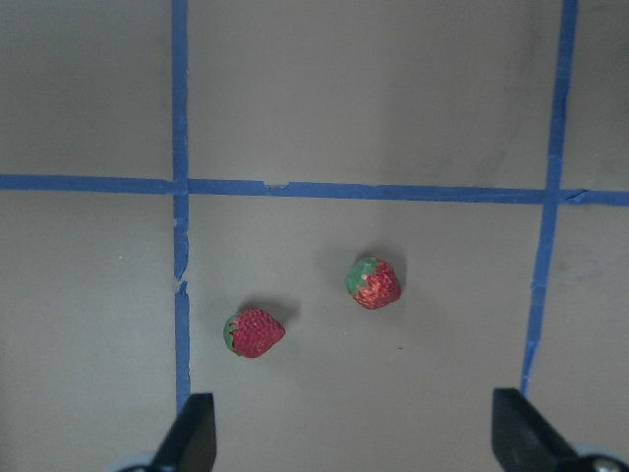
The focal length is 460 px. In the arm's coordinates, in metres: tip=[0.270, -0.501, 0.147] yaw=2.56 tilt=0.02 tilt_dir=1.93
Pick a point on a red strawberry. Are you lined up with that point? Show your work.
Red strawberry: at (252, 331)
Spot straight below the gripper: (332, 297)
Gap right in the image ~ -0.051 m
Gap up in the image ~ -0.015 m
Image right, in the arm's axes = (cos(yaw), sin(yaw)) = (cos(2.56), sin(2.56)) = (-0.836, 0.549)
Image up, in the arm's axes = (-sin(yaw), cos(yaw)) = (-0.549, -0.836)
Move = gap right * image right + gap up * image up = -0.051 * (-0.836, 0.549) + (-0.015) * (-0.549, -0.836) = (0.051, -0.015) m
Goal = tip + move = (0.270, -0.501) + (0.051, -0.015) = (0.321, -0.516) m
Length of the move = sqrt(0.051**2 + (-0.015)**2) = 0.053 m
Lined up (within 0.02 m)? 0.053 >= 0.02, so no
